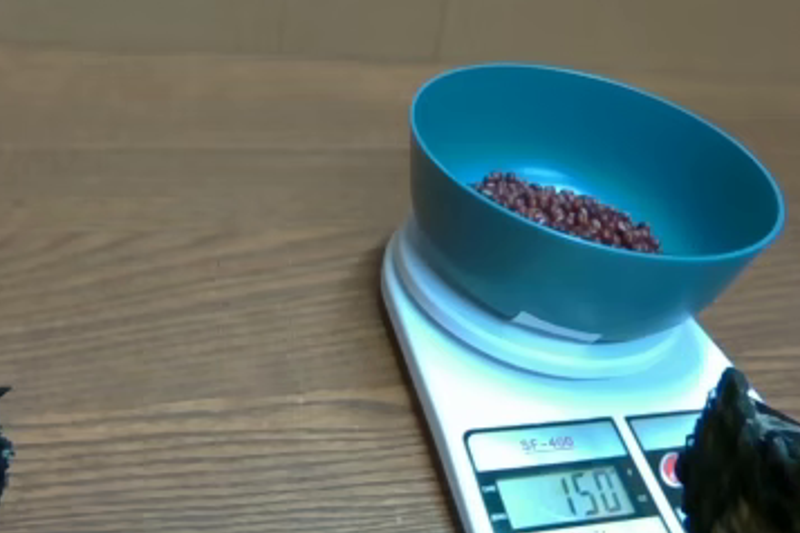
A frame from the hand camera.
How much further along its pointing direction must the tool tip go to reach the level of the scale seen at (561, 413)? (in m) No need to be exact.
0.15 meters
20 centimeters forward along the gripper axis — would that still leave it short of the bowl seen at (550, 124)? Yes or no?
Yes
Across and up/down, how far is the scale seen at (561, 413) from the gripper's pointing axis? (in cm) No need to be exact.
8 centimeters to the right; 15 centimeters down
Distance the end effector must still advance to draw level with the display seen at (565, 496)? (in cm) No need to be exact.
12 centimeters
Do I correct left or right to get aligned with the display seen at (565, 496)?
Right
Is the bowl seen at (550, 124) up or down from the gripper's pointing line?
Down
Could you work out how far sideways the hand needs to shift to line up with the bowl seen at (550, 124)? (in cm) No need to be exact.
11 centimeters to the right
